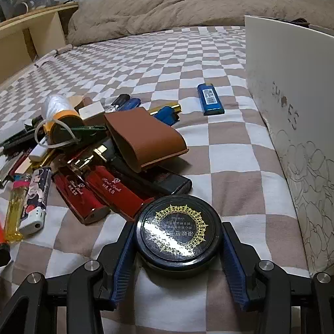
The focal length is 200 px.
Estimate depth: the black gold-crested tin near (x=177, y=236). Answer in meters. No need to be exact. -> 0.10
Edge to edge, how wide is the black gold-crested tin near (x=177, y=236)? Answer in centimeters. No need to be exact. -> 5
